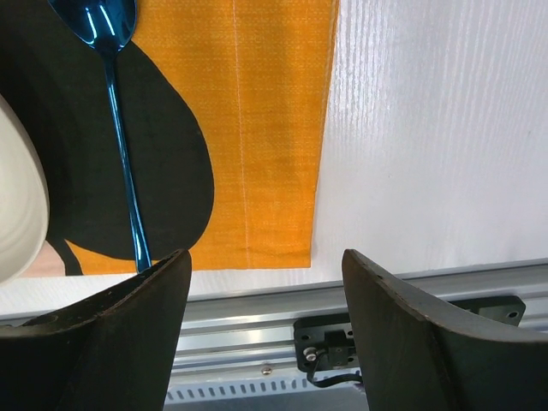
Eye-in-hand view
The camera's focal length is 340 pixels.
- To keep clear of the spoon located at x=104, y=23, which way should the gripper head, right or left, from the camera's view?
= right
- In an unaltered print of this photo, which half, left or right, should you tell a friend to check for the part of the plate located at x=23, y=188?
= left
